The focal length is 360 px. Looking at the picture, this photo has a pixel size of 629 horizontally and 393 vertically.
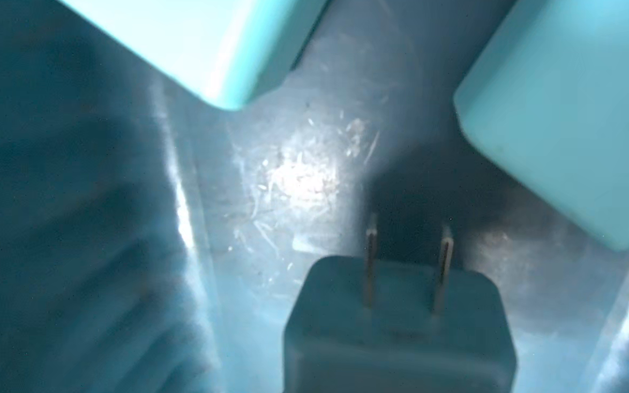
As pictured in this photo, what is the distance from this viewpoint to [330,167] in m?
0.096

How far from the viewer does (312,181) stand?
100 mm

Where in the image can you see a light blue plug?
[398, 353]

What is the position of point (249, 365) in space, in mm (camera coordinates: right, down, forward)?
(-22, 57, 139)

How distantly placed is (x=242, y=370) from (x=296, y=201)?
71 mm

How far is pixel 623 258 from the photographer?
0.085 meters

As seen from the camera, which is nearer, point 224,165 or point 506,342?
point 506,342

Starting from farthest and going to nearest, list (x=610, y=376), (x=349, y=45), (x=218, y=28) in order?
(x=610, y=376)
(x=349, y=45)
(x=218, y=28)

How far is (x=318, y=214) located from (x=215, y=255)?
0.121 ft

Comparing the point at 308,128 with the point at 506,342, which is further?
the point at 308,128

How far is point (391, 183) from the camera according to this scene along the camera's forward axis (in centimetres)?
9.4

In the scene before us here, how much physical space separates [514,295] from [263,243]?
76 mm

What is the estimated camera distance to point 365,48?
80mm

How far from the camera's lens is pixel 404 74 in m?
0.081

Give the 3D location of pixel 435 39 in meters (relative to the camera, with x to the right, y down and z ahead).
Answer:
(0.027, -0.032, 0.075)

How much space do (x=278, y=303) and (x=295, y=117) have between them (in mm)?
59

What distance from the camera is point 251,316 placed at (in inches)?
5.04

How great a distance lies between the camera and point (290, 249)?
11.2 cm
